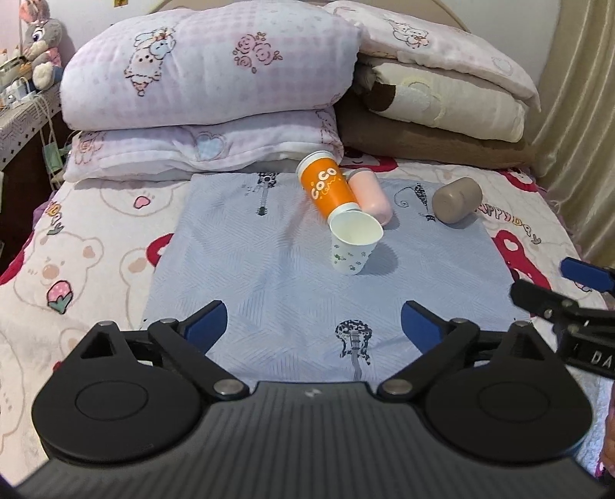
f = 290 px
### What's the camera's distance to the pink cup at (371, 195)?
48.6 cm

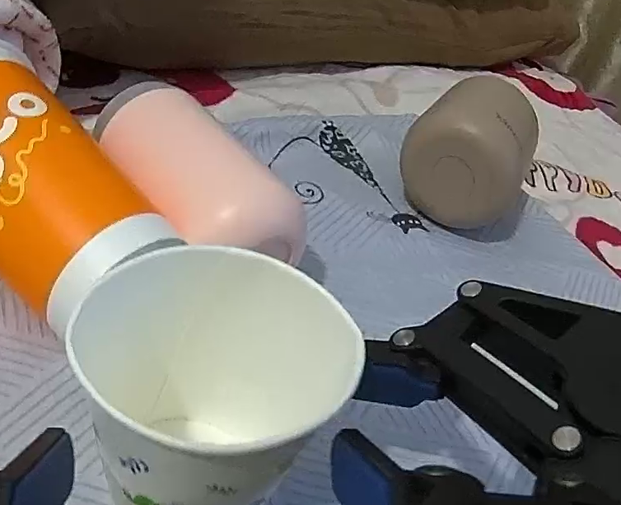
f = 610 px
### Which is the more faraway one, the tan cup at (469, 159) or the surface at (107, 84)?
the surface at (107, 84)

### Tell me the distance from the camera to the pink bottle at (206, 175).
25.1 cm

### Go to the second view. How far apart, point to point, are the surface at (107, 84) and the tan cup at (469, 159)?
28.0 cm

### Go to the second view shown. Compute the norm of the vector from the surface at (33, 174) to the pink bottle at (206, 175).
7.3 cm

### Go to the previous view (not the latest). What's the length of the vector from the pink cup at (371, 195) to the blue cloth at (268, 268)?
21.4 cm

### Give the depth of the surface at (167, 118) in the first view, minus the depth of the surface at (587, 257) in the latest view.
7.1 cm

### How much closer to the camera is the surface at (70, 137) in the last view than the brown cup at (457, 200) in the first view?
26.2 cm

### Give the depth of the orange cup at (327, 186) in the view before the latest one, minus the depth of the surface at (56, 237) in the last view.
27.5 cm

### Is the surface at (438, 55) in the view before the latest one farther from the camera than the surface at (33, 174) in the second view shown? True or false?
true

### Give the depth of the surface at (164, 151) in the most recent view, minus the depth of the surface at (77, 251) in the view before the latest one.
-15.5 cm

